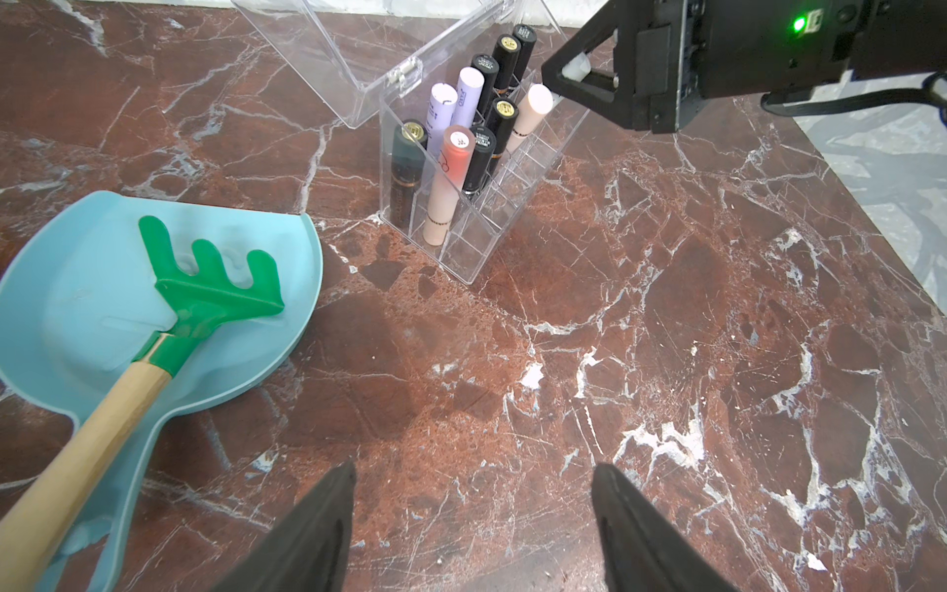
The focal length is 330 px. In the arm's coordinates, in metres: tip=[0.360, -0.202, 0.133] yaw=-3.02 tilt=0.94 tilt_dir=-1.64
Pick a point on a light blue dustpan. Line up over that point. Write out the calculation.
Light blue dustpan: at (84, 307)
Spot straight below the gripper: (421, 472)
Gap right in the picture ≈ -0.196 m
Gap up in the picture ≈ 0.079 m
Picture right, in the arm's axes = (cos(yaw), sin(yaw)) = (cos(-3.02), sin(-3.02)) = (-0.993, -0.121)
Picture up, in the arm's axes = (-sin(yaw), cos(yaw)) = (0.121, -0.993)
Move = gap right * picture right + gap up * picture up = -0.196 * (-0.993, -0.121) + 0.079 * (0.121, -0.993) = (0.204, -0.055) m
Goal = tip + move = (0.360, -0.202) + (0.204, -0.055) = (0.564, -0.257) m
Length of the move = sqrt(0.204^2 + (-0.055)^2) = 0.211 m
Lined up already (within 0.02 m)? 0.211 >= 0.02, so no
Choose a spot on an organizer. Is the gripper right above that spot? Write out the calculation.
Organizer: at (373, 62)
Spot straight below the gripper: (421, 472)
Gap right in the picture ≈ -0.069 m
Gap up in the picture ≈ 0.330 m
Picture right, in the arm's axes = (cos(yaw), sin(yaw)) = (cos(-3.02), sin(-3.02)) = (-0.993, -0.121)
Picture up, in the arm's axes = (-sin(yaw), cos(yaw)) = (0.121, -0.993)
Move = gap right * picture right + gap up * picture up = -0.069 * (-0.993, -0.121) + 0.330 * (0.121, -0.993) = (0.108, -0.319) m
Goal = tip + move = (0.360, -0.202) + (0.108, -0.319) = (0.468, -0.521) m
Length of the move = sqrt(0.108^2 + (-0.319)^2) = 0.337 m
Lined up (within 0.02 m)? 0.337 >= 0.02, so no
